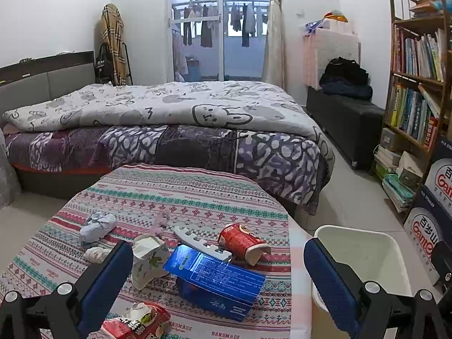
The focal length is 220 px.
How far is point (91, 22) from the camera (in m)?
1.82
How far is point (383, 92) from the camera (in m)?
1.29
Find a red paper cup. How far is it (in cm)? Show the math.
Location: (241, 242)
Endpoints: (235, 256), (252, 233)
Apparent size = √((252 - 235)² + (256 - 233)²) = 29 px
True size ≈ 5.1 cm
Distance from the camera = focal length × true size / apparent size = 220 × 5.1 / 29 = 38.7 cm
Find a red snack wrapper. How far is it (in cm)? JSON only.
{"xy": [136, 333], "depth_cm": 22.0}
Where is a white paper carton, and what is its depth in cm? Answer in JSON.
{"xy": [148, 260], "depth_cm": 33.7}
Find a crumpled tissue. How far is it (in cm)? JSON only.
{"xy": [97, 226], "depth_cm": 40.8}
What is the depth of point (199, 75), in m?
2.60
